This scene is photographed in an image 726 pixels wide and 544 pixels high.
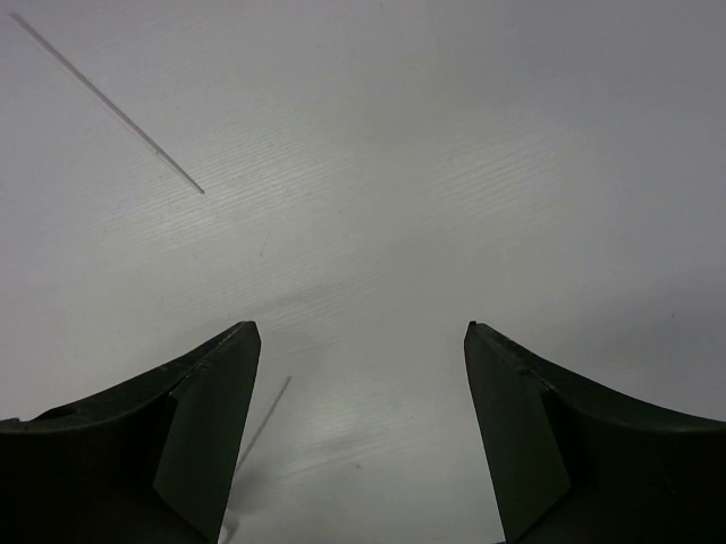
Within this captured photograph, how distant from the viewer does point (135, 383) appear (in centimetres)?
9.3

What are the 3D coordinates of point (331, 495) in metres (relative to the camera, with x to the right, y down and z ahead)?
(-0.023, 0.193, 0.380)

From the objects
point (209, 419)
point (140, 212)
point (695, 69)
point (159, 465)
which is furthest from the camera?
point (140, 212)

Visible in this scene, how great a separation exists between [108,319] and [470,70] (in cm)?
37.0

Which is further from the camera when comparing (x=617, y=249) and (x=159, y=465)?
(x=617, y=249)

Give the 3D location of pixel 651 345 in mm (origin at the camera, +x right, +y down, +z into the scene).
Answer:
(217, 56, 328)

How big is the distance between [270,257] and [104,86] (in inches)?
8.14

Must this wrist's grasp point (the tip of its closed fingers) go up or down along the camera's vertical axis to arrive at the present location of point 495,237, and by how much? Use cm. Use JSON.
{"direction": "up", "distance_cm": 4.6}

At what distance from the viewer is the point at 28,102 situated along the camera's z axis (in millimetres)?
392

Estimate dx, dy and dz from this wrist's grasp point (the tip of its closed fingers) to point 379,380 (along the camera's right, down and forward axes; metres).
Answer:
(0.017, 0.069, 0.215)

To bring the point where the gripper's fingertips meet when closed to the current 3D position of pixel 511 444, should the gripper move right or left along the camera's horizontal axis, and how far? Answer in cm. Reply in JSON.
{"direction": "right", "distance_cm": 3.5}

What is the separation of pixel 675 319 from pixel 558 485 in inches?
12.48

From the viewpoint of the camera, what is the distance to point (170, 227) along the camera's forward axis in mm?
381

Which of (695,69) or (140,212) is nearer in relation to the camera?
(695,69)

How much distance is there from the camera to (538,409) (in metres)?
0.09

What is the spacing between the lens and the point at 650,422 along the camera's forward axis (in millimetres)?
65

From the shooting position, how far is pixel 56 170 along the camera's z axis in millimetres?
394

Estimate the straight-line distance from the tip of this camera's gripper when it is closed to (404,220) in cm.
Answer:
21.2

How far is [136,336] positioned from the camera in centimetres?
39.6

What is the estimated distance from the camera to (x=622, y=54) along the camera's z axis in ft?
1.03

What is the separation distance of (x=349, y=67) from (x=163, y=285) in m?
0.24

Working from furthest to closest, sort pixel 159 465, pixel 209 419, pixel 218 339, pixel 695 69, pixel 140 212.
pixel 140 212 → pixel 695 69 → pixel 218 339 → pixel 209 419 → pixel 159 465

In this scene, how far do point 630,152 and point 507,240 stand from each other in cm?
10.6

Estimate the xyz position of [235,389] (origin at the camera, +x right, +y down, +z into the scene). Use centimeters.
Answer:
(-3.5, 3.3, 12.5)

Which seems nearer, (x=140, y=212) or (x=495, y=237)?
(x=495, y=237)

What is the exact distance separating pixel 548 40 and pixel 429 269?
18.8 centimetres

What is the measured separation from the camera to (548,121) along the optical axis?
326mm
